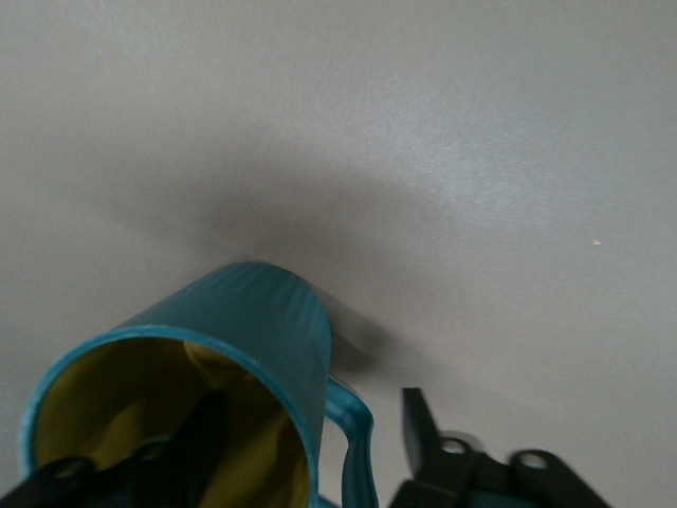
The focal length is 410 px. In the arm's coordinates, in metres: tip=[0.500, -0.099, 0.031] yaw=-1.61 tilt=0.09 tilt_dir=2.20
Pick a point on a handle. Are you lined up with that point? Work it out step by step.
Handle: at (344, 410)
Where the gripper would land: (322, 370)
Gap right in the picture ≈ 0.011 m
Gap up in the picture ≈ -0.016 m
Picture right, in the arm's axes = (cos(yaw), sin(yaw)) = (cos(-1.61), sin(-1.61)) = (-0.039, -0.999)
Picture up, in the arm's axes = (-sin(yaw), cos(yaw)) = (0.999, -0.039)
Move = gap right × picture right + gap up × picture up = 0.011 × (-0.039, -0.999) + (-0.016) × (0.999, -0.039) = (-0.016, -0.010) m
New position = tip + move = (0.500, -0.099) + (-0.016, -0.010) = (0.484, -0.109) m
Length of the move = √((-0.016)² + (-0.010)²) = 0.019 m
Lined up (within 0.02 m)? 0.019 < 0.02, so yes
